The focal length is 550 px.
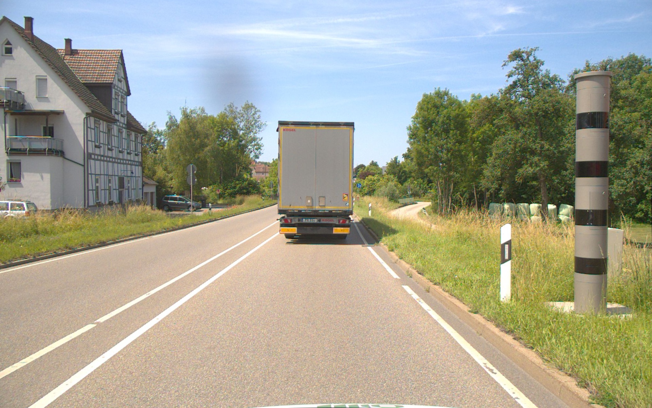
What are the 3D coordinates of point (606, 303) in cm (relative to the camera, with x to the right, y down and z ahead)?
(349, 124, 695)

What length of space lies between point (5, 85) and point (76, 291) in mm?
38553

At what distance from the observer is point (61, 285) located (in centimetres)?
961

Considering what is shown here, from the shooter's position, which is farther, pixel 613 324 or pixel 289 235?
pixel 289 235

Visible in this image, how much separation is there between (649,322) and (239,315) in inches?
190

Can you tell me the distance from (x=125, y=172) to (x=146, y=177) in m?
13.2

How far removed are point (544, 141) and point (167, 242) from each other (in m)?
35.4

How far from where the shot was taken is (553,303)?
778 centimetres

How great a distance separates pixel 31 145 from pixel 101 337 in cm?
3781

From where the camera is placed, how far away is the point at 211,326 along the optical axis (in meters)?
6.63

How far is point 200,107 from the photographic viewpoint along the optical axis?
77615mm

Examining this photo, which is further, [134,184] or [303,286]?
[134,184]

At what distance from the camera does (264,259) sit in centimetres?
1382

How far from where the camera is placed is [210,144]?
76182mm

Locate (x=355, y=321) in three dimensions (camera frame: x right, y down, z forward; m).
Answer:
(0.31, 1.47, 7.02)

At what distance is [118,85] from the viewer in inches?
1937

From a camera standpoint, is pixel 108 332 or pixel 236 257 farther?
pixel 236 257

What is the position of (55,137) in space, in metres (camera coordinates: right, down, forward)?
(-20.36, -4.41, 40.45)

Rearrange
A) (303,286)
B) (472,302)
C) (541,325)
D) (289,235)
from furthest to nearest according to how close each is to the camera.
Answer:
(289,235), (303,286), (472,302), (541,325)

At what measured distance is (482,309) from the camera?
690cm

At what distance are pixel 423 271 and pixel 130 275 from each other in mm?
5722

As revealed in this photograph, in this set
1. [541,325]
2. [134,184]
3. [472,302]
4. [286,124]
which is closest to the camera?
[541,325]

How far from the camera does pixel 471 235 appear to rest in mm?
15938
